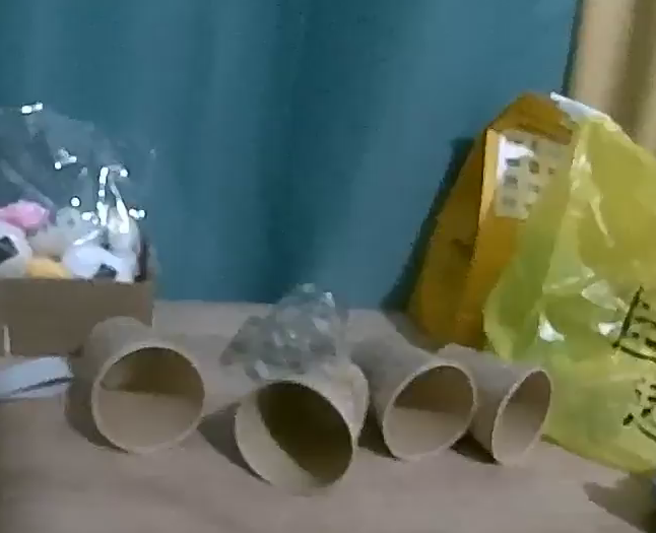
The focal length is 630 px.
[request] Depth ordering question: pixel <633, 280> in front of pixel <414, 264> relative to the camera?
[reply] Yes
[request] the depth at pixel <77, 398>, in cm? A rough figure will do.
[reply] 39
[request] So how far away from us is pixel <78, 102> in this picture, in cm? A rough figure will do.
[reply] 48
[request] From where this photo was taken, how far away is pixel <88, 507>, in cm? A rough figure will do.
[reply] 30
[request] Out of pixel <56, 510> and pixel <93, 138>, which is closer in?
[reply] pixel <56, 510>
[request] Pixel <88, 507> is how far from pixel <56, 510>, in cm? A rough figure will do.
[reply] 2
